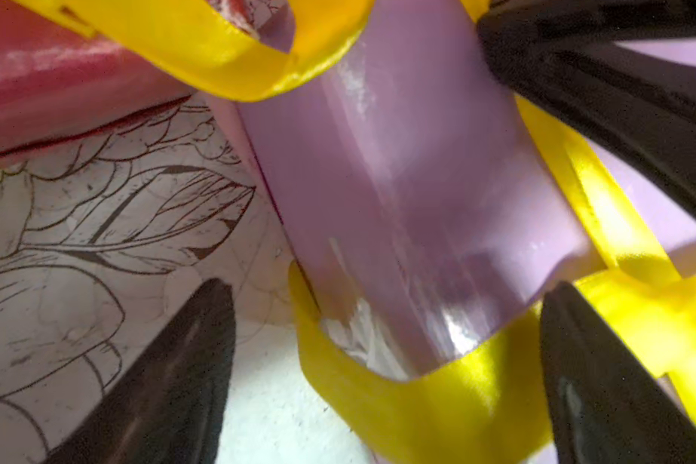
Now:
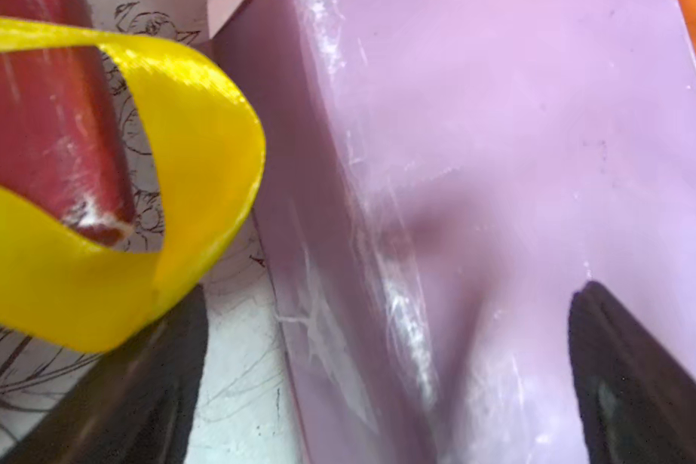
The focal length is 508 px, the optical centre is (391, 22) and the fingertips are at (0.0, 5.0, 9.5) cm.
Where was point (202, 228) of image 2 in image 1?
[329, 26]
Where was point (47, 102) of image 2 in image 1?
out of view
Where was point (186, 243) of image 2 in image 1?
[318, 33]
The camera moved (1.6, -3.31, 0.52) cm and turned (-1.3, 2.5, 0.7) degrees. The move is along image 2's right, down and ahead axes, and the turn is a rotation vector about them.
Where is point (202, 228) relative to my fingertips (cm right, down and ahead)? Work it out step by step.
In image 1: (329, 26)
Lens distortion: small
With the camera's turn undone = (329, 26) rotated by (1.3, -2.5, -0.7) degrees = (306, 15)
Parallax in y = 15 - 228 = -213 px
Pixels from centre = 15 - 22 = -7 px
Depth = (focal length * move down - pixels from centre * move ahead) / parallax = (508 * (-3.31) - (-7) * 0.52) / (-213) = (-1681.48 - (-3.64)) / (-213) = -1677.84 / (-213) = 7.9 cm
Right of the camera: about -2.9 cm
Down from the camera: about 3.0 cm
Offset = (right, down, depth) - fingertips = (-2.9, 3.0, 7.9) - (0.0, 5.0, 9.5) = (-2.9, -2.0, -1.6) cm
Is that point where the fingertips would close? no
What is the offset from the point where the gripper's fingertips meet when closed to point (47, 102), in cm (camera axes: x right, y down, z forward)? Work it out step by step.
In image 1: out of view, so can't triangulate
Estimated depth: about 8.4 cm
Right of the camera = (x - centre x) * depth / focal length = (47 - 391) * 8.4 / 508 = -5.7 cm
Down from the camera = (y - centre y) * depth / focal length = (102 - 22) * 8.4 / 508 = 1.3 cm
Offset = (right, down, depth) - fingertips = (-5.7, 1.3, 8.4) - (0.0, 5.0, 9.5) = (-5.7, -3.7, -1.1) cm
Is that point where the fingertips would close? no
